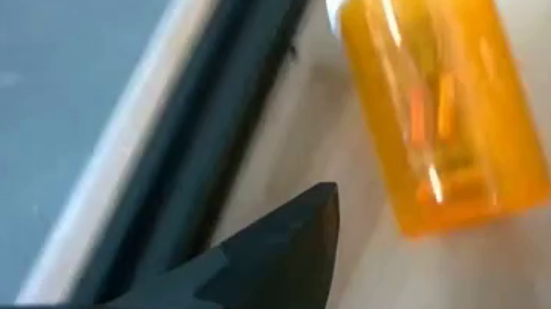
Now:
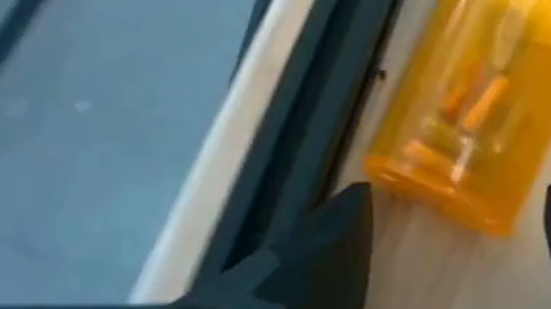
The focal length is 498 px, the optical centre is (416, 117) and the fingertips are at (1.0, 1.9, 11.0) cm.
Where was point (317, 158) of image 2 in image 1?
[219, 144]
